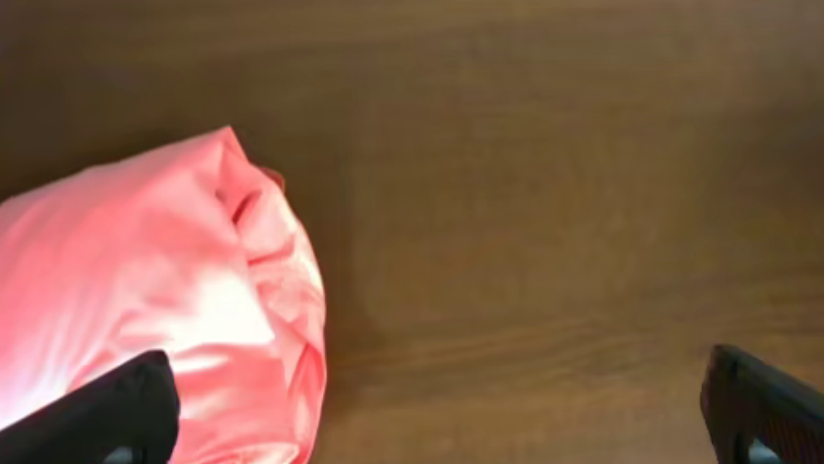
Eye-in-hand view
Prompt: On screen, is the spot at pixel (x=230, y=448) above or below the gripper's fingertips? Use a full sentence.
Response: In the 2D image, the spot at pixel (x=230, y=448) is below the gripper's fingertips.

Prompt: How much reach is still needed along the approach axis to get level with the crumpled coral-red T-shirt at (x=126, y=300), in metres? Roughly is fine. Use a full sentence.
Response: For the fingertips to be even with the crumpled coral-red T-shirt at (x=126, y=300), the arm must advance 0.14 m.

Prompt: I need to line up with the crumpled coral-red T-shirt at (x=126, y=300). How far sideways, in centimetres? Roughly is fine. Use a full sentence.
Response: Compared with the fingertips, the crumpled coral-red T-shirt at (x=126, y=300) sits off to the side by 16 cm to the left.

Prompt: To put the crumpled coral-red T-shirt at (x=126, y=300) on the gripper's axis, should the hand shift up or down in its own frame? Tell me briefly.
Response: Move down.

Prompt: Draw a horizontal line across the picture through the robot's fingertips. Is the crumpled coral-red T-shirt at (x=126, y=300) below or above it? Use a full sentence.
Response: In the picture, the crumpled coral-red T-shirt at (x=126, y=300) is above the robot's fingertips.

